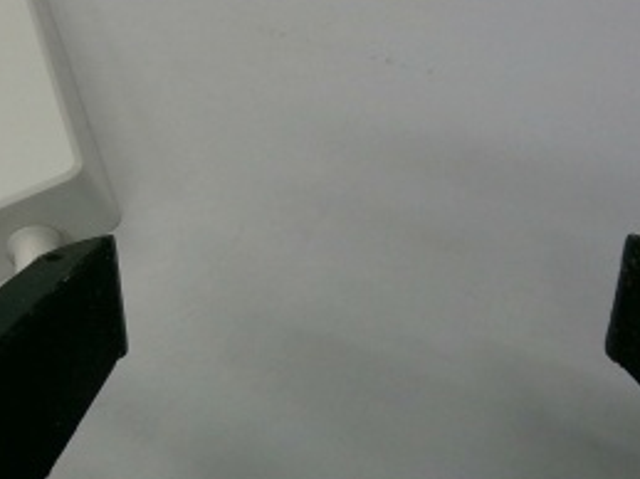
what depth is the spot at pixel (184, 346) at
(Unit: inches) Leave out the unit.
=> 5
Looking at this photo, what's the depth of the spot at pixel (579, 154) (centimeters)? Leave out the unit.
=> 15
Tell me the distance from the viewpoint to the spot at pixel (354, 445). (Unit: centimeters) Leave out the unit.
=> 11
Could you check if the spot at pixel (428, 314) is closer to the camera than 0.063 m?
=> no
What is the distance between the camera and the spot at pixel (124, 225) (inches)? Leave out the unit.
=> 6
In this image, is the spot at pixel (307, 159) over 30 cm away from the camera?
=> no
